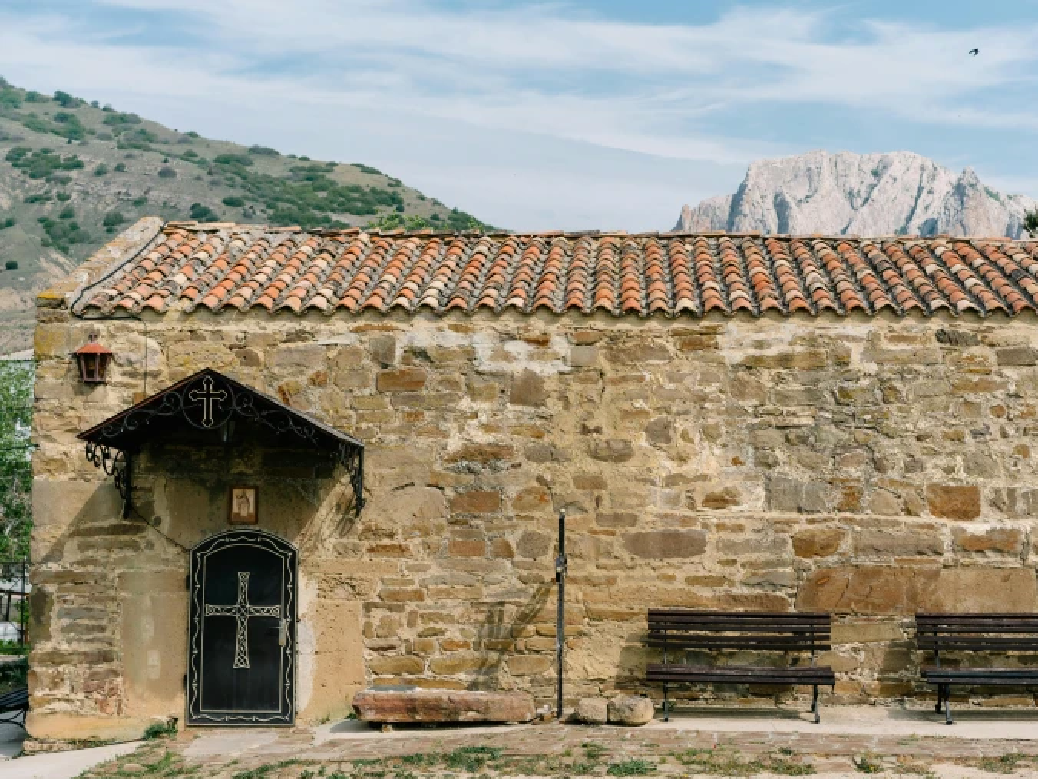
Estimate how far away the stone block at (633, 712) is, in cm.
896.9
